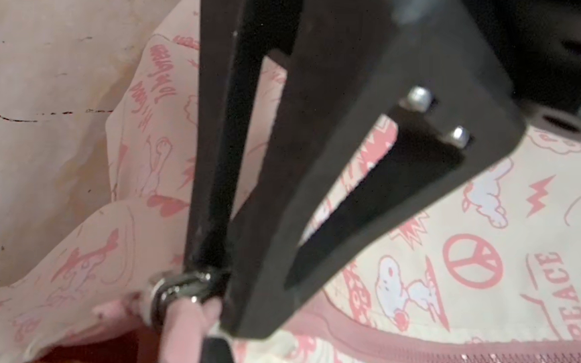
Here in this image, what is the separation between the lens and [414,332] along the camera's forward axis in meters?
0.24

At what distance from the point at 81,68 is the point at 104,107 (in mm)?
49

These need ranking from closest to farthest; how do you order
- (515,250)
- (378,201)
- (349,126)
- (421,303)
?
1. (349,126)
2. (378,201)
3. (421,303)
4. (515,250)

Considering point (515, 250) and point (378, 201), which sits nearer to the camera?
point (378, 201)

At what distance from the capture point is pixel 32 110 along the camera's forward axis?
1.072ft

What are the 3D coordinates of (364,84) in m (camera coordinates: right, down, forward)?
(0.012, -0.016, 0.079)

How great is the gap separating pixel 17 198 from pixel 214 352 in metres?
0.27

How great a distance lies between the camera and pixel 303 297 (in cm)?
11.6

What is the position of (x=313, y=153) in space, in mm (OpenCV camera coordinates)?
(4, -5, 87)

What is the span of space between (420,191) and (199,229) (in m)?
0.05

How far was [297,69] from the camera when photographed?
0.09m

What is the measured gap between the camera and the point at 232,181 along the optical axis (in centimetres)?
11.2

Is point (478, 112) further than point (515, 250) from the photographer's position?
No

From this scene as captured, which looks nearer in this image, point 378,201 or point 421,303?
point 378,201

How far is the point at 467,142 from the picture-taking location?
0.11 metres

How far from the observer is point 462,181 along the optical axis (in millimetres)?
118

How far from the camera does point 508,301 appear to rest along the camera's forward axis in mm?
261

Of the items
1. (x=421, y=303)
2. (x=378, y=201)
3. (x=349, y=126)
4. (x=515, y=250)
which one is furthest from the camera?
(x=515, y=250)

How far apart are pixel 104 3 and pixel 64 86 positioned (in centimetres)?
10.0

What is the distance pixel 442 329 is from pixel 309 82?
0.19m

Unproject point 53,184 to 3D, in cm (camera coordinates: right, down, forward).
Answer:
(-16.8, 0.3, 29.8)

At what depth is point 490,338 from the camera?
253 millimetres

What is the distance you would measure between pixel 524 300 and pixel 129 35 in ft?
1.05
